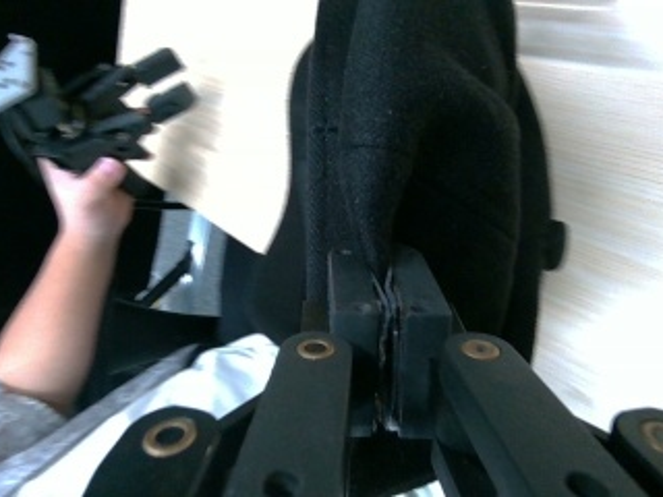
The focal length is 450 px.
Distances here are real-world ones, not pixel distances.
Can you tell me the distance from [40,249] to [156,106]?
1.057m

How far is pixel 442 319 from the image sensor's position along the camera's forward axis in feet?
0.252

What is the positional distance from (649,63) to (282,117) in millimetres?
255

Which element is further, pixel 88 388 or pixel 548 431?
pixel 88 388

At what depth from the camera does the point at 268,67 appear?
38.4cm

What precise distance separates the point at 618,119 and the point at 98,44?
46.20 inches

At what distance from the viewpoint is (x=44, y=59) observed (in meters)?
1.007

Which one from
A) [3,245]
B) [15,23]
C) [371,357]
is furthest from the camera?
[3,245]

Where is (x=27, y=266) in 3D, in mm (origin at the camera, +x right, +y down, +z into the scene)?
(-818, 48, 1208)

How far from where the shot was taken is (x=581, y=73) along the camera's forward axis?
8.93 inches

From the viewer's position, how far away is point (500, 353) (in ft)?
0.236

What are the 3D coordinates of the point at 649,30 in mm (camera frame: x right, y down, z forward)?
(147, -101, 206)

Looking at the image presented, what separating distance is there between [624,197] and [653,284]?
1.73 inches

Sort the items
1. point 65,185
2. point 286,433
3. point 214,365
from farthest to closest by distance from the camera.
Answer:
1. point 214,365
2. point 65,185
3. point 286,433

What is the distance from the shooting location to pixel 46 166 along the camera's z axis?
1.230 feet

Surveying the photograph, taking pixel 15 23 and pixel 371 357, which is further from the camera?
pixel 15 23

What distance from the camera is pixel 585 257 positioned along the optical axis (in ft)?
0.767

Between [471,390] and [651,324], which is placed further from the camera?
[651,324]

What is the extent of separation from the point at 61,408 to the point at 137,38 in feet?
1.416

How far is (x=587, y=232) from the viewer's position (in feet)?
0.760

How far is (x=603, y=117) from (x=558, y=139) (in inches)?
0.90

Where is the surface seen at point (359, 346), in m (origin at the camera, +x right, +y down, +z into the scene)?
(0.005, 0.018, 0.081)

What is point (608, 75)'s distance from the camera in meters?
0.219
